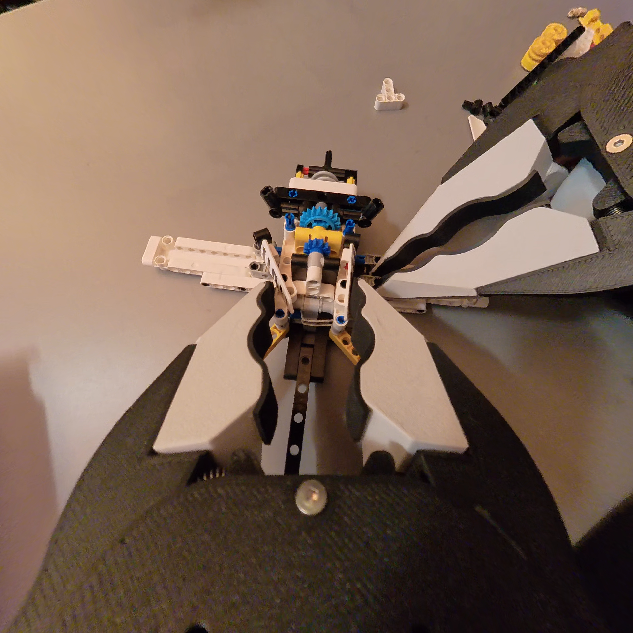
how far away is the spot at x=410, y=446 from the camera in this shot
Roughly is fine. roughly 6 cm
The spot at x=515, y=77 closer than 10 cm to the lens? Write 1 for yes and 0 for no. 0
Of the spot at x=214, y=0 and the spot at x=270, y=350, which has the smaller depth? the spot at x=270, y=350
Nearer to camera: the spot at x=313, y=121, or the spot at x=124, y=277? the spot at x=124, y=277
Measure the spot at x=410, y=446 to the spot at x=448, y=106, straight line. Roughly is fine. roughly 28 cm
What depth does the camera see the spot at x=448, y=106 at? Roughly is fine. roughly 22 cm
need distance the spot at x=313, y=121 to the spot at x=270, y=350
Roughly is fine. roughly 19 cm
